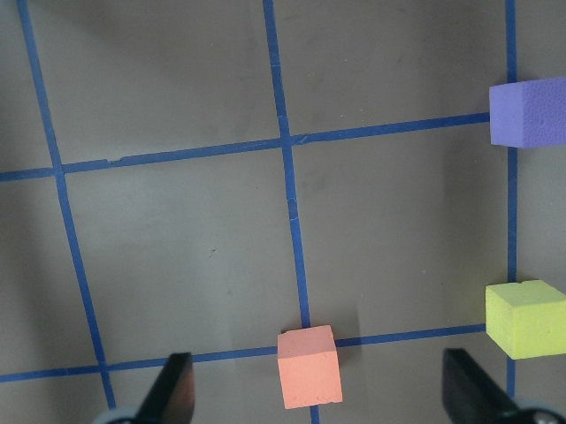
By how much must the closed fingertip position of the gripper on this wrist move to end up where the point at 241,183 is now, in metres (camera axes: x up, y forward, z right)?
(0.089, 0.282, -0.058)

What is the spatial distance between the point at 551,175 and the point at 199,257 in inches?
15.44

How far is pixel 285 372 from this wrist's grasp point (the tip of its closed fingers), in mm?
285

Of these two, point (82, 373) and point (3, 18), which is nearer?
point (3, 18)

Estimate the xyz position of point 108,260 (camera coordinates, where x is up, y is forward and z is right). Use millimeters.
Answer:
(-54, 461, -198)

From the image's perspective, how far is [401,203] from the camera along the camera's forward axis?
446 millimetres

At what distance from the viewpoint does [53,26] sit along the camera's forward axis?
40.8 centimetres

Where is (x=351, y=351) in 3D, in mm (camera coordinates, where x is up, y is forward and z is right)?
(-164, 483, 78)

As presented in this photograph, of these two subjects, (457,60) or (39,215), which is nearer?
(457,60)

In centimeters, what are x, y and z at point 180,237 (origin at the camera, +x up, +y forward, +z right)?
(-2.8, 45.5, -11.5)

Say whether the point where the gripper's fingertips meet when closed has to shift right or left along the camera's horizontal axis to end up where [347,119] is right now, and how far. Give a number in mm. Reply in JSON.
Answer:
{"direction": "right", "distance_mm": 53}

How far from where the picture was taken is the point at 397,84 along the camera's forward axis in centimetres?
42.0

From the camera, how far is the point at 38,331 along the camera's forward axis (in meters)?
0.479

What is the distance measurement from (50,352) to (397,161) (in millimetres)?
456

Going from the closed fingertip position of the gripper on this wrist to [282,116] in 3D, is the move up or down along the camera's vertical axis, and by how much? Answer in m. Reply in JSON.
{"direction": "up", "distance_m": 0.157}

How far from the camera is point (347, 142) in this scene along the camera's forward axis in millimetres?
432

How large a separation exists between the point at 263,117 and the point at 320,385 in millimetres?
285

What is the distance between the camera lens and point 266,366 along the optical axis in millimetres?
488

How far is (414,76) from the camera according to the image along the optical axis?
0.418 m

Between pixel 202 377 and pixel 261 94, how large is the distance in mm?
335

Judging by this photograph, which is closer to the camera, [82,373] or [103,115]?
[103,115]

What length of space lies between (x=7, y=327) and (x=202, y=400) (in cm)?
24.4

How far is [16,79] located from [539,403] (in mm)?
696

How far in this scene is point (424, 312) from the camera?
1.552 feet

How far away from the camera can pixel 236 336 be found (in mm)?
480
